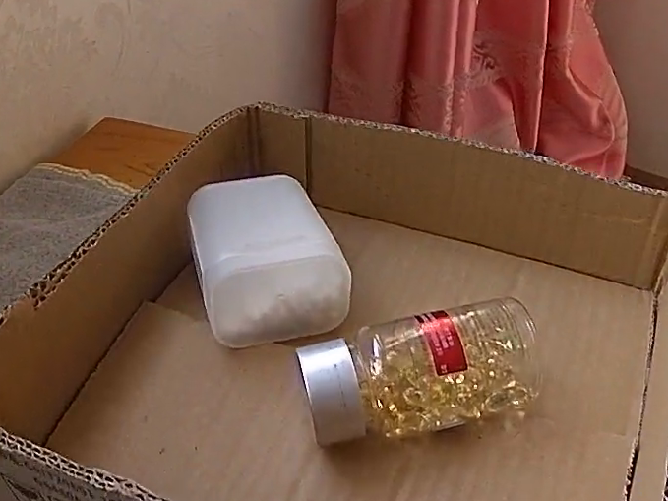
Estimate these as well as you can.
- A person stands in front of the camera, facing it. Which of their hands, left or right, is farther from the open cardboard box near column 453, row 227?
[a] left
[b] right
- [b] right
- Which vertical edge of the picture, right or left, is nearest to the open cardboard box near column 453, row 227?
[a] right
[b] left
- [a] right
